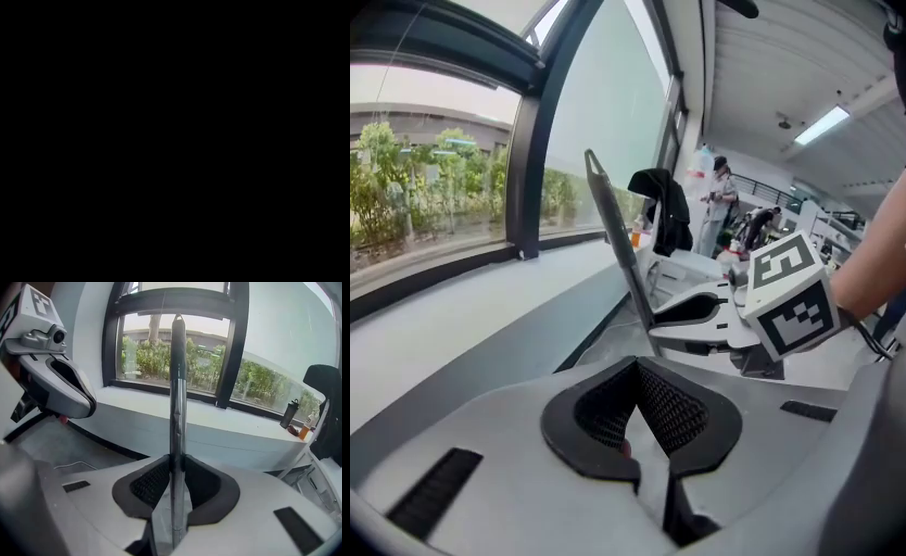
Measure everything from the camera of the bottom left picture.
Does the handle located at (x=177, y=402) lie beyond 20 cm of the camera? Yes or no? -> no
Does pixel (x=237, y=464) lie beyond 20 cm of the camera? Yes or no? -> yes
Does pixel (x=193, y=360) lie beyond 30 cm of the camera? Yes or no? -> yes
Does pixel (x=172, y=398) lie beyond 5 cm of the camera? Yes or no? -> yes
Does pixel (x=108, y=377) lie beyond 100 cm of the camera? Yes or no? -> no
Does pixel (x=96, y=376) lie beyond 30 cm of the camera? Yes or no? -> yes
